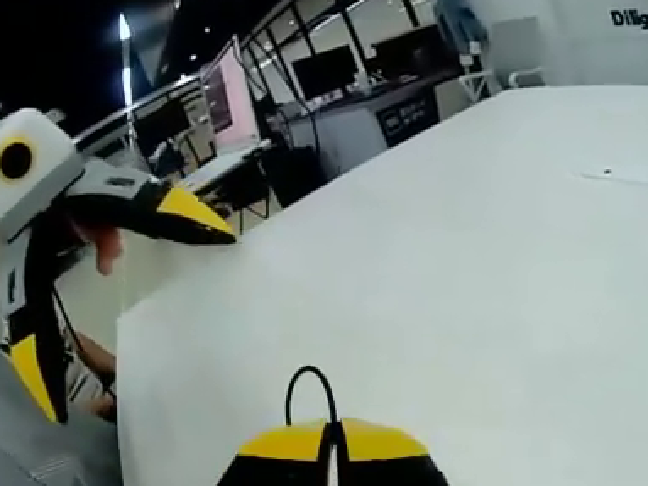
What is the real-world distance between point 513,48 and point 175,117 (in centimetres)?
325.9

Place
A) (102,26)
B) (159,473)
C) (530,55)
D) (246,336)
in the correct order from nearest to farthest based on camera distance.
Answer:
(159,473) → (246,336) → (530,55) → (102,26)

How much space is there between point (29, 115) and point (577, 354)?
363mm

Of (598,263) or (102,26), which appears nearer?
(598,263)

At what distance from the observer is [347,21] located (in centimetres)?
378.6

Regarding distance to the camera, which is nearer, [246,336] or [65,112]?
[246,336]

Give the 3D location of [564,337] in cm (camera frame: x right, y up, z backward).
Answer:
(15.7, -6.1, -19.0)

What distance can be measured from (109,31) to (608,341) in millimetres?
4613

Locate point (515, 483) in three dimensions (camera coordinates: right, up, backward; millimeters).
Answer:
(95, -118, -128)

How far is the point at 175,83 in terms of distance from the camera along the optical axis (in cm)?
462.5

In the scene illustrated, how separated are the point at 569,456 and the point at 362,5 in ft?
14.583

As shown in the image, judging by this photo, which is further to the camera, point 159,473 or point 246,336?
point 246,336

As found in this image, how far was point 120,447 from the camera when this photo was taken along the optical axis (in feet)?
0.825

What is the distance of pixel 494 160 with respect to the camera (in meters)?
0.491

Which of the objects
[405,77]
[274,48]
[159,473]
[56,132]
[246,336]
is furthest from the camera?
[274,48]

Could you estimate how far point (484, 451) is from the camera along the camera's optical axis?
0.153m

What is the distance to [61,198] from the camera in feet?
0.618

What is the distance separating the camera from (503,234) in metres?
0.320

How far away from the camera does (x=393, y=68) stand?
260.5 cm

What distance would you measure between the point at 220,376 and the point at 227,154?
68.2cm

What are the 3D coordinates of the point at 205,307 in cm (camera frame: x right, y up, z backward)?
(-15.0, -8.1, -43.3)

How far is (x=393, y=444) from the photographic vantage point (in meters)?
0.083

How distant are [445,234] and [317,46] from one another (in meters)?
4.772
